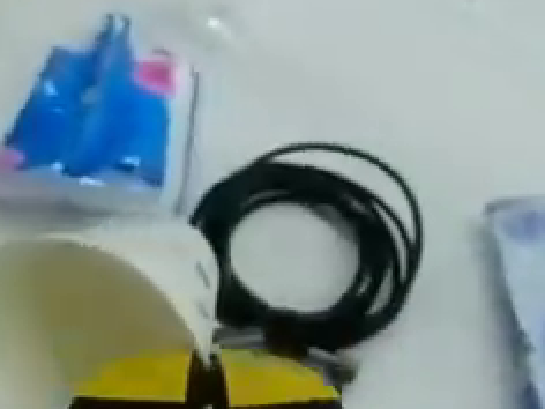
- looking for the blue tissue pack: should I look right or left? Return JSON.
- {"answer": "left"}
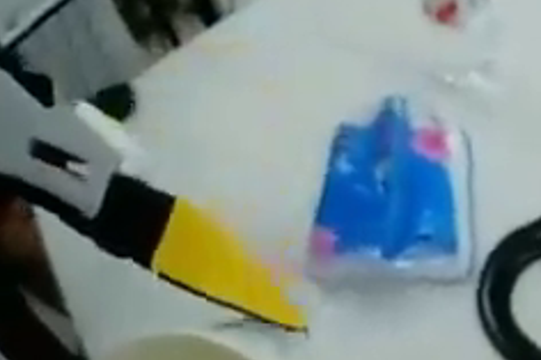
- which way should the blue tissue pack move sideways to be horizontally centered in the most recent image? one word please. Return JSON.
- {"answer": "left"}
